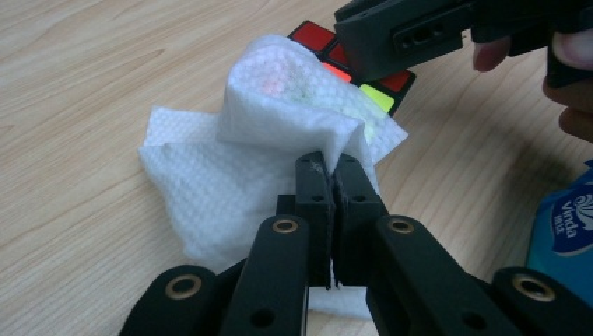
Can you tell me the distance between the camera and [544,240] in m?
0.136

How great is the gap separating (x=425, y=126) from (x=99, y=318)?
0.629ft

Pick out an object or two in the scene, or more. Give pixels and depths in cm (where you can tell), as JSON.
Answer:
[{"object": "worktop", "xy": [84, 83], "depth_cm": 17.7}, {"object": "puzzle cube", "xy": [346, 73], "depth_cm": 12.2}, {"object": "white wet wipe", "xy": [230, 168]}]

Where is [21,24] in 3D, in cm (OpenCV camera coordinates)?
(-17.7, -9.3, 19.5)

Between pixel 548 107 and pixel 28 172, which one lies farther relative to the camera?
pixel 548 107

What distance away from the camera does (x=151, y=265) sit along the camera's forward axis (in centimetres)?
13.2

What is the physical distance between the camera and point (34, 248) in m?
0.130

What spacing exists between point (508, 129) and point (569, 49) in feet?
0.350

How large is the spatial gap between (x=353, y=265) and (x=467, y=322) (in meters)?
0.028

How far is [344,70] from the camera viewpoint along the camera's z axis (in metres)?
0.123

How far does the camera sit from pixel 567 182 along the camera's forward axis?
177mm

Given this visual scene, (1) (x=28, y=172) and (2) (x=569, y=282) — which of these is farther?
(1) (x=28, y=172)

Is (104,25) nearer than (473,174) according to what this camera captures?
No

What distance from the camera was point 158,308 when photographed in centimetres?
5.2

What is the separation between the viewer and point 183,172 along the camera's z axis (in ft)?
0.421

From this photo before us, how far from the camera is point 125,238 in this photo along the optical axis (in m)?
0.136

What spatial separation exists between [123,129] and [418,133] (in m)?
0.169

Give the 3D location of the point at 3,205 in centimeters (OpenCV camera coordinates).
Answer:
(-13.4, 1.7, 13.8)
